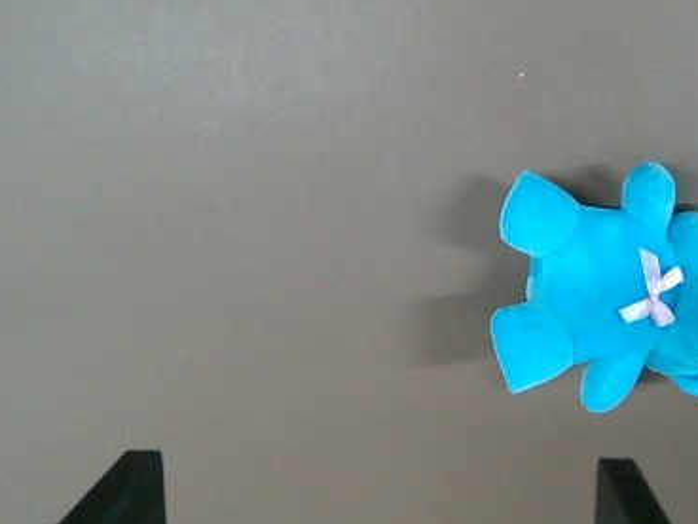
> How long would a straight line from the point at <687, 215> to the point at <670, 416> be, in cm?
15.3 cm
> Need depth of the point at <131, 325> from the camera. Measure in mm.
589 mm
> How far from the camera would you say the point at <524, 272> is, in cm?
57.3 cm
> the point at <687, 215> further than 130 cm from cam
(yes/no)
No
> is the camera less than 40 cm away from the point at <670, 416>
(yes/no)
No
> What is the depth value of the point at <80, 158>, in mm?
565 mm
